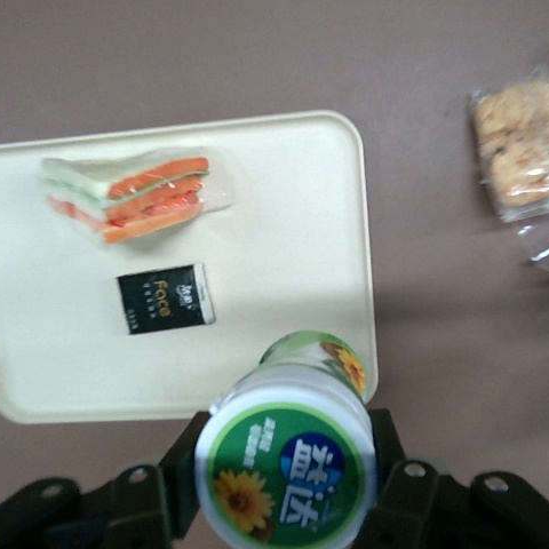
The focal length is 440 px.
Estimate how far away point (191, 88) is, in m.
0.381
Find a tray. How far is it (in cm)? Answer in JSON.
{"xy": [284, 254], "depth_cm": 39.5}
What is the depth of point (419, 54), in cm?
36.2
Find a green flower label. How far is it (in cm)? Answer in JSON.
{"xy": [286, 469], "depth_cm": 12.4}
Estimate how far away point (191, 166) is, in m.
0.364
